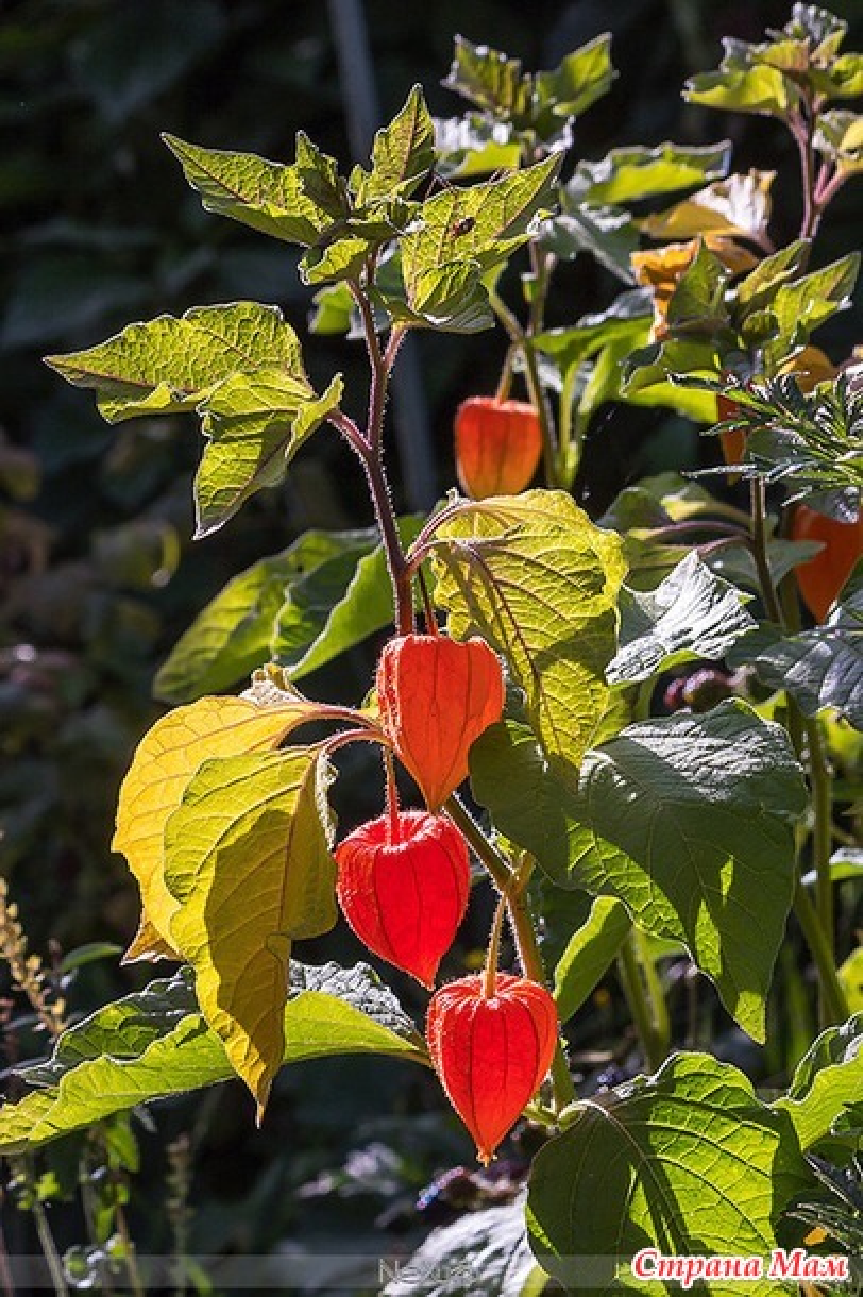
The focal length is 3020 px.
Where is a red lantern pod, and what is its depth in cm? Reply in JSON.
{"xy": [492, 1051], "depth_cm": 83.9}
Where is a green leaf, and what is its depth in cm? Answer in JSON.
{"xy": [251, 894], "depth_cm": 83.8}
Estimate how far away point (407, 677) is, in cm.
82.5
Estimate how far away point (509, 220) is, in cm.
84.8
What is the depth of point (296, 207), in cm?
87.0
